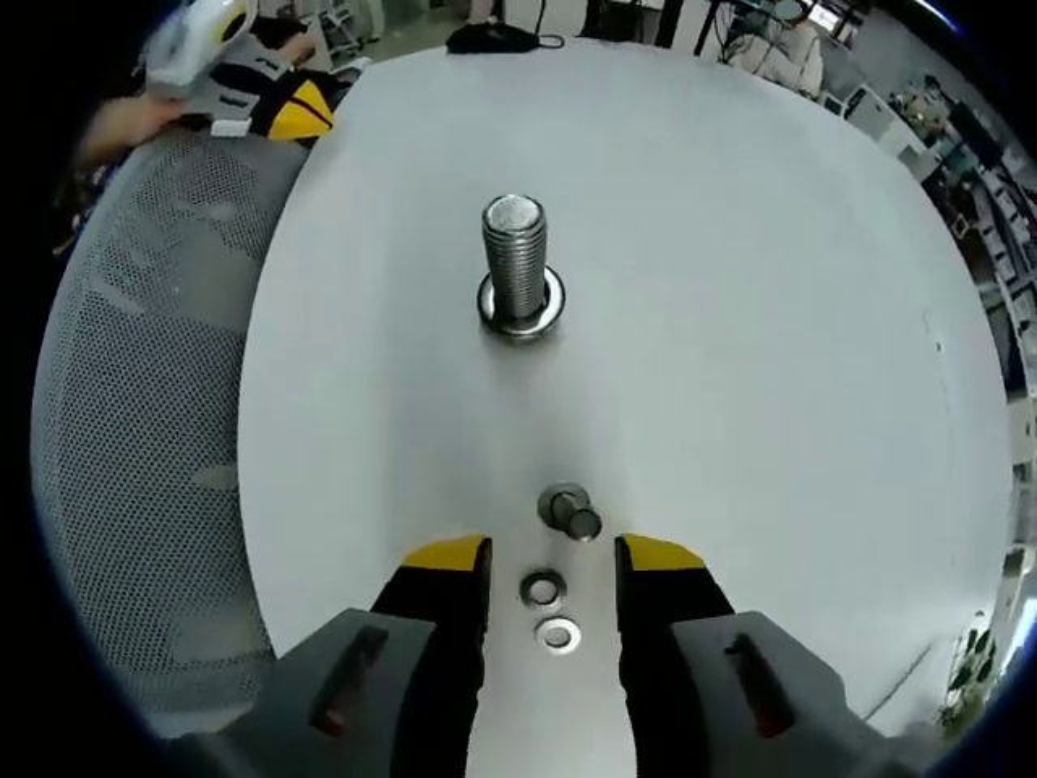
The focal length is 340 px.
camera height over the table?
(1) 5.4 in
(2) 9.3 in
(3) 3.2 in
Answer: (1)
